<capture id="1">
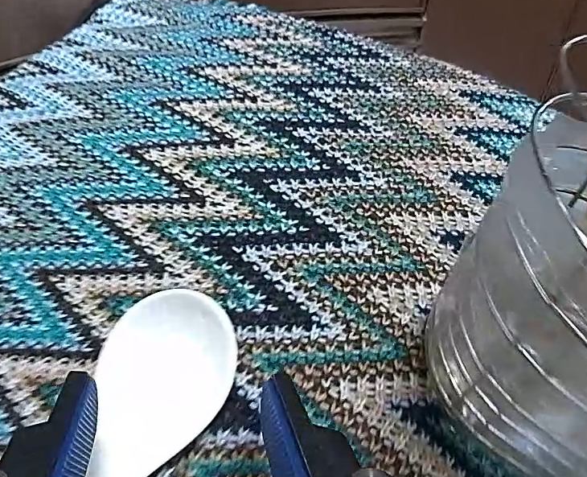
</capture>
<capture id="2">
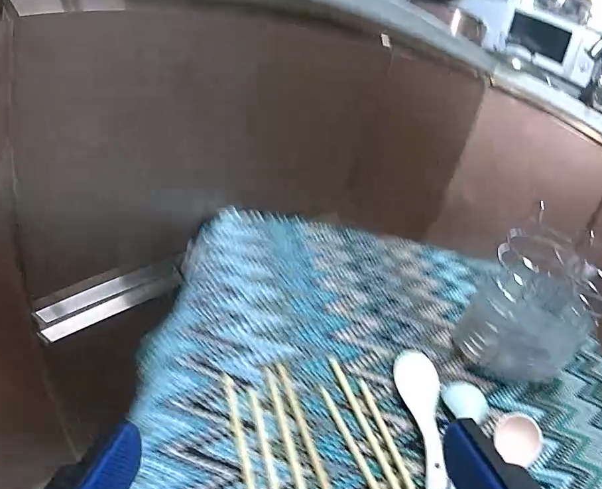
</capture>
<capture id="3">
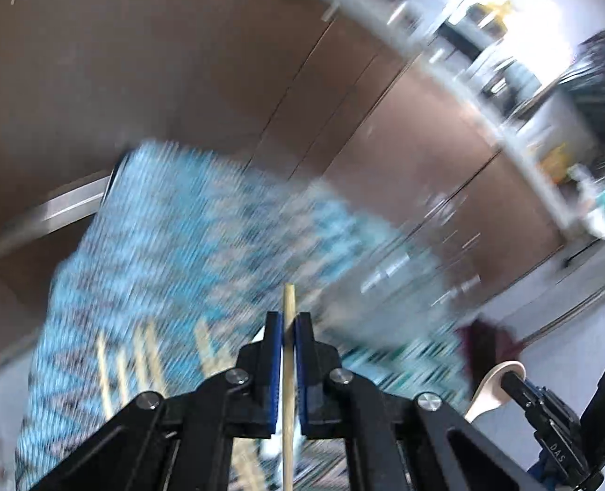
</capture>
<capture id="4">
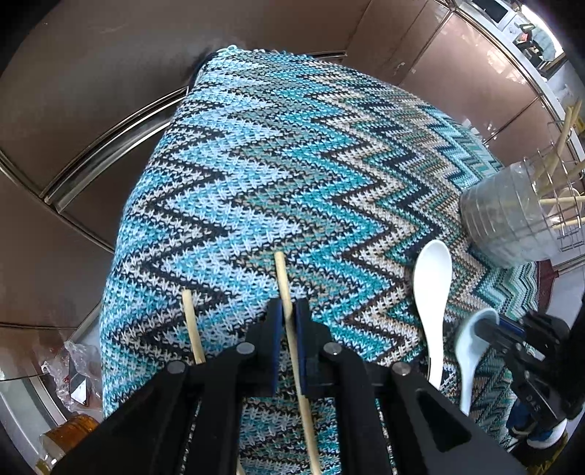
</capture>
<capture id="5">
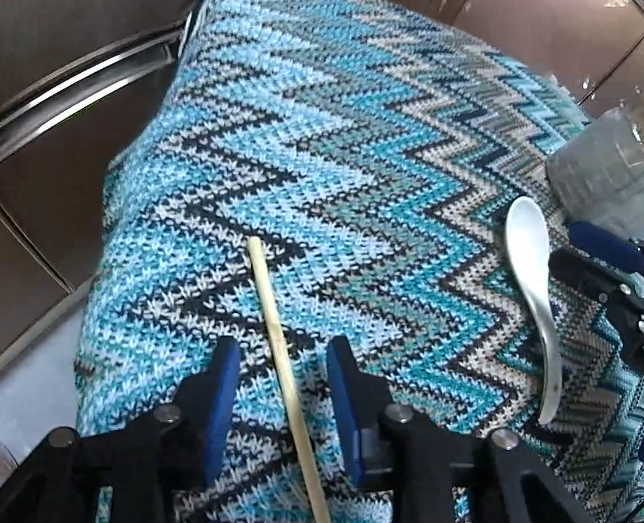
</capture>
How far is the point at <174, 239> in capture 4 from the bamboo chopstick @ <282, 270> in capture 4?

around 65 mm

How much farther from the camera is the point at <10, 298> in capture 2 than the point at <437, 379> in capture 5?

174 mm

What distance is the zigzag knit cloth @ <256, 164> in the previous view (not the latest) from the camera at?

around 144 mm

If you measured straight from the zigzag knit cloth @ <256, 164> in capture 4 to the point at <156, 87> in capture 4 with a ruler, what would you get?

around 172 mm

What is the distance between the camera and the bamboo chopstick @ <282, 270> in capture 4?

around 127 mm

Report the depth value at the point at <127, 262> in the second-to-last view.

around 106 mm

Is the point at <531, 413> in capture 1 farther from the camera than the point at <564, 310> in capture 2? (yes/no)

no

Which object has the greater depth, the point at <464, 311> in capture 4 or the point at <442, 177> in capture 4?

the point at <442, 177> in capture 4

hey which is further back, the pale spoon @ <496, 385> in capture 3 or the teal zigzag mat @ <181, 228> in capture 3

the teal zigzag mat

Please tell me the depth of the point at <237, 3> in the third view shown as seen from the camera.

around 250 mm

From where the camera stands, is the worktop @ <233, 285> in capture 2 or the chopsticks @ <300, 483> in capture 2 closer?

the chopsticks

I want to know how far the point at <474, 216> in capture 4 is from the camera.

around 163 mm

